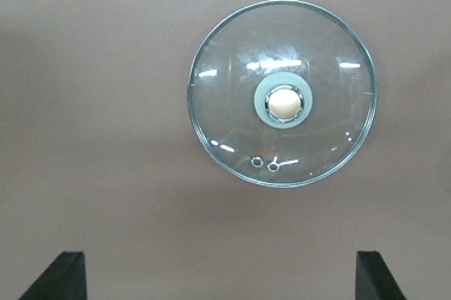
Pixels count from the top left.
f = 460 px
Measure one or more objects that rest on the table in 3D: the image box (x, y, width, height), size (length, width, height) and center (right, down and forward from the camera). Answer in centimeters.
glass pot lid: [188, 0, 190, 188]; [23.3, 23.1, 5.6]; [7.0, -6.2, 55.0] cm

